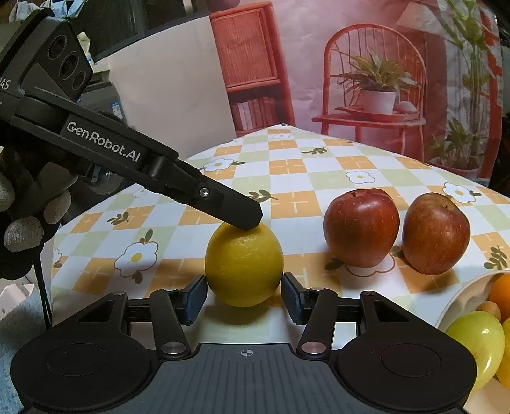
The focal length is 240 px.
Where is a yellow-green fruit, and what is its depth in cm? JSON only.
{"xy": [243, 262], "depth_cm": 12.2}
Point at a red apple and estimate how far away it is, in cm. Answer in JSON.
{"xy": [362, 220], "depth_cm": 14.7}
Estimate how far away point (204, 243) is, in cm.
24.0
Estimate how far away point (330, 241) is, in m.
0.168
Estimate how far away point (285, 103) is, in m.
0.718
